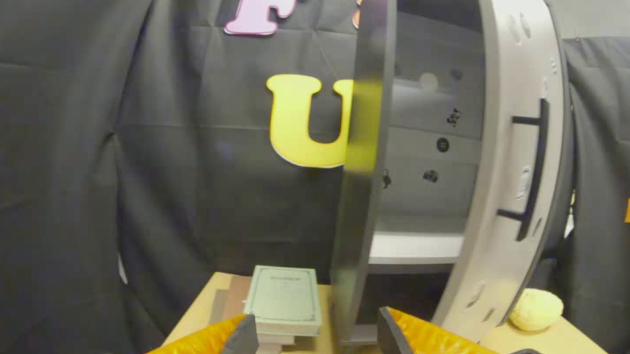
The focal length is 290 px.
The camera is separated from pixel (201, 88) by 0.82 metres.
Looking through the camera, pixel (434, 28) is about 0.64 metres away.
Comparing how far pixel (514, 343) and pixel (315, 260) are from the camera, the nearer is pixel (514, 343).
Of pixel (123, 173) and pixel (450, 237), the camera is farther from pixel (123, 173).
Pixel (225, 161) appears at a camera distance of 0.85 metres.
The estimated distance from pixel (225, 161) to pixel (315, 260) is 0.48 metres.
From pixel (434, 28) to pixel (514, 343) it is 1.08 metres.
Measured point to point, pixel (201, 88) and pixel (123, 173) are 0.42 metres apart.
